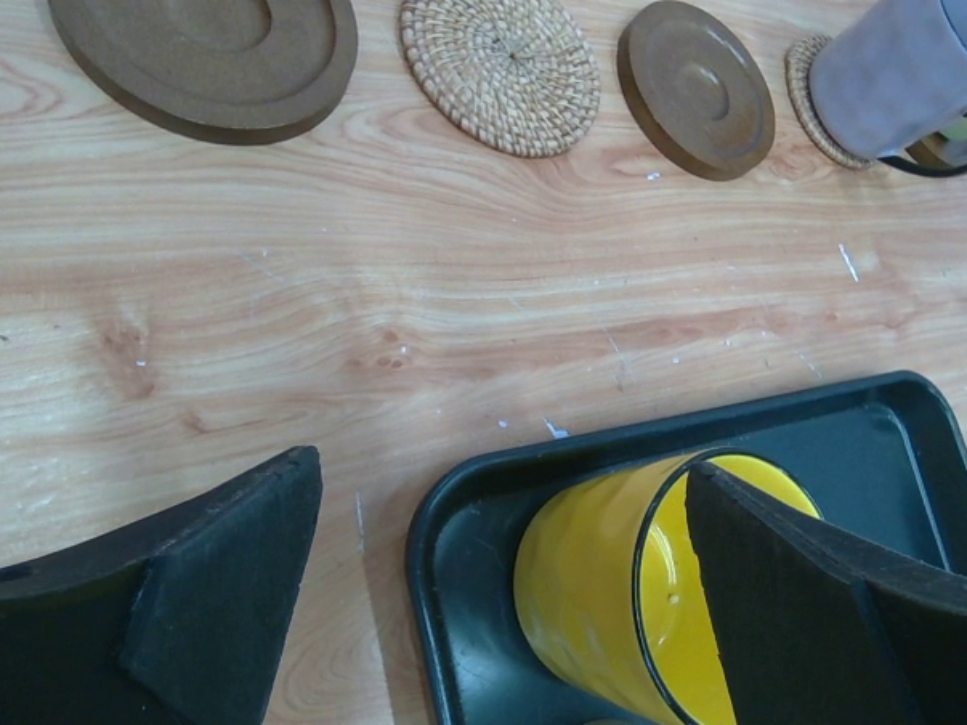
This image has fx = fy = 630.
1. How far forward of the tool tip is the woven coaster at pixel [505, 68], along the tool axis?
(a) 231 millimeters
(b) 128 millimeters
(c) 417 millimeters
a
2. How far forward of the tool tip is the handle, along the tool axis?
(a) 95 millimeters
(b) 204 millimeters
(c) 139 millimeters
(d) 298 millimeters
d
3. right of the claw: the handle?
(a) Yes
(b) No
a
4. What lateral offset do the fingertips have to make up to be aligned with the yellow cup at pixel [610, 597]?
(a) right by 32 millimeters
(b) left by 32 millimeters
a
